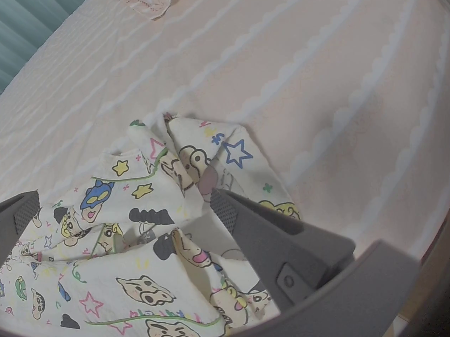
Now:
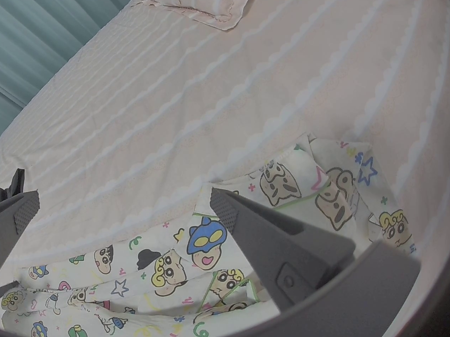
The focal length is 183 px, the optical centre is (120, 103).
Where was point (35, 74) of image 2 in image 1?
[11, 63]
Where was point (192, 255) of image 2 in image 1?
[82, 210]
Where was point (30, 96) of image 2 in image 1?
[5, 85]
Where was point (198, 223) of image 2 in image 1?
[93, 185]
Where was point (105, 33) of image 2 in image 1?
[70, 22]
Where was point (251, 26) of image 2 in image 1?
[175, 13]
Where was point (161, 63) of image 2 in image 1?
[100, 51]
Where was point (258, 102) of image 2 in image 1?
[158, 84]
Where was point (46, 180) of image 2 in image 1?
[9, 160]
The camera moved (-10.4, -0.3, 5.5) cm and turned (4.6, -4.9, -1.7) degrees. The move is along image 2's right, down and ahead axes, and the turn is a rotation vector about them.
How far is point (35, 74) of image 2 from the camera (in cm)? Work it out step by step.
Same point in image 1: (11, 63)
Lens distortion: too large to triangulate
Depth by eye: about 150.8 cm
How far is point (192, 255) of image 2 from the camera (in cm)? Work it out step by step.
Same point in image 1: (82, 210)
Lens distortion: too large to triangulate
Depth by eye: about 13.7 cm
